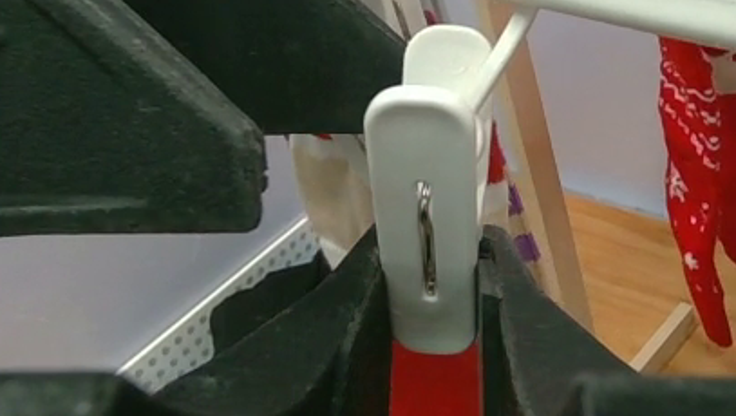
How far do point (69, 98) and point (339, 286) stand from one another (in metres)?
0.043

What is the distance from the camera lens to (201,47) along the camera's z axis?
0.154 meters

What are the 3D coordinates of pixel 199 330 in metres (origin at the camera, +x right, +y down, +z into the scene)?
(-0.157, 0.115, 0.787)

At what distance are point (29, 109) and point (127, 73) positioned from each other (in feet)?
0.048

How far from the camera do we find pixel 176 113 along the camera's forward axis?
9.2cm

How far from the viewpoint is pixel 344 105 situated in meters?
0.144

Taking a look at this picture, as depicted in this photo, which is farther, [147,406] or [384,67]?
[384,67]

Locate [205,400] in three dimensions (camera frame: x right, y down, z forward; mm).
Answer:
(-14, 17, 75)

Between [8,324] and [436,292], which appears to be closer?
[436,292]

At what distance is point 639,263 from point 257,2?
2.246ft

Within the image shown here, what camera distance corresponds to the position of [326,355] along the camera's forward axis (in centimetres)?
8.8

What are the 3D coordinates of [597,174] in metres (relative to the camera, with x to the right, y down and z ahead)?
(0.258, -0.037, 0.847)

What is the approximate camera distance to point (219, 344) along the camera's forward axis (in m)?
0.738

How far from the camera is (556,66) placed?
806 mm

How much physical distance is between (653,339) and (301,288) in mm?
320

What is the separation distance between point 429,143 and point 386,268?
22 millimetres

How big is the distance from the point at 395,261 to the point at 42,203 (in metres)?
0.052

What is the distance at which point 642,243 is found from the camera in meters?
0.777

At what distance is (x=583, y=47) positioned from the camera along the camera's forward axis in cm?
76.7

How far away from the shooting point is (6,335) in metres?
0.692

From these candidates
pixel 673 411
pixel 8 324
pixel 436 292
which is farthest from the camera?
pixel 8 324

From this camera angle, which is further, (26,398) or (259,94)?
(259,94)

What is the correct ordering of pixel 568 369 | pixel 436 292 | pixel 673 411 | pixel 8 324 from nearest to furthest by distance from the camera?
pixel 673 411 < pixel 568 369 < pixel 436 292 < pixel 8 324
